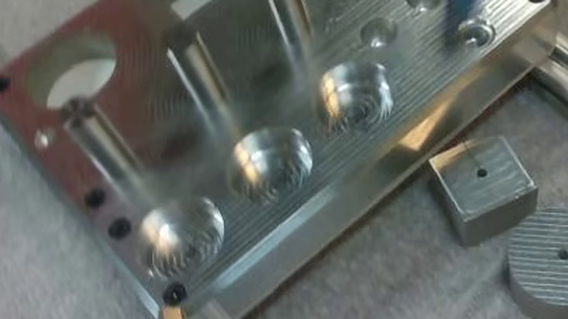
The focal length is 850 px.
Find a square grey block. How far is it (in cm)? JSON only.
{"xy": [490, 193], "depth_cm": 40.0}
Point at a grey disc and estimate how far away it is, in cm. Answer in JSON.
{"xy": [561, 249], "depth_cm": 38.3}
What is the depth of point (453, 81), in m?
0.40
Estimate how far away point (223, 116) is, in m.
0.41
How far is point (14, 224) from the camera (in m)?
0.47
